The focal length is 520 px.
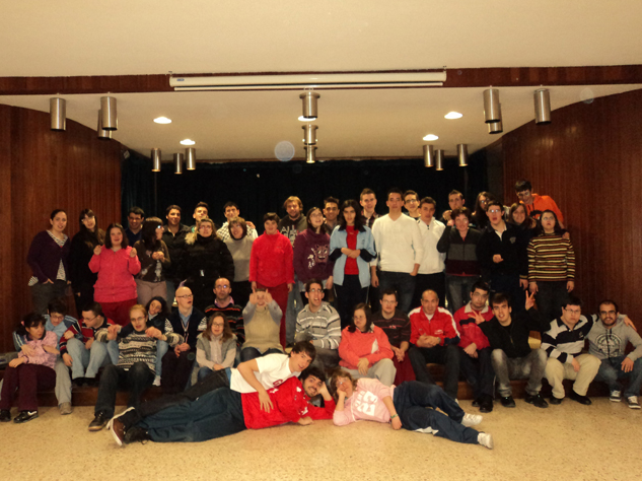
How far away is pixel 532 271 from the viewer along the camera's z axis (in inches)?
188

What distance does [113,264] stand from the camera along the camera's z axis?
4.74 meters

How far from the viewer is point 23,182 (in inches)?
204

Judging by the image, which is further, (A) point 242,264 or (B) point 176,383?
(A) point 242,264

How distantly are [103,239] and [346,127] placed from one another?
312 centimetres

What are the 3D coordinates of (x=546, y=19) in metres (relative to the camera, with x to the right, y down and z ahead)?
(1.51, -1.48, 3.50)

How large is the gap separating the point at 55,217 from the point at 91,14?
2.28m

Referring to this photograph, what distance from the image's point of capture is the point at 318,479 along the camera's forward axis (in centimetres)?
281

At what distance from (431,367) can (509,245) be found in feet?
4.41

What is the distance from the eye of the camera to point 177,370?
4125 millimetres

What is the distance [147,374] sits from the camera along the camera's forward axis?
4049mm

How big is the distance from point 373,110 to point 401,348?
266cm

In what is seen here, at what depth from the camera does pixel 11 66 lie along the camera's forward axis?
4.21 m

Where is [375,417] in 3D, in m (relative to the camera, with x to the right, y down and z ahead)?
(0.39, 1.27, 3.72)

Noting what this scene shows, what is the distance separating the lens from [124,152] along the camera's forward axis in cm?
743

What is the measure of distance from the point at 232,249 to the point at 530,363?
114 inches

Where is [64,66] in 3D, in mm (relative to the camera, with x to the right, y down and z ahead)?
(-2089, -1415, 4215)

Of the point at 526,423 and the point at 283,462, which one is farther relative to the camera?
the point at 526,423

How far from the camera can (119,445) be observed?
3324 millimetres

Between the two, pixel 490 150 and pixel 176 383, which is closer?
pixel 176 383

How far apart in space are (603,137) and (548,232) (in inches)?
48.2

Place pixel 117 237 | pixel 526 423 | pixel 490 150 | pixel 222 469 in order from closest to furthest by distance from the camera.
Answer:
pixel 222 469
pixel 526 423
pixel 117 237
pixel 490 150

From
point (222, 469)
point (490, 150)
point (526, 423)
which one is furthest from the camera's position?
point (490, 150)
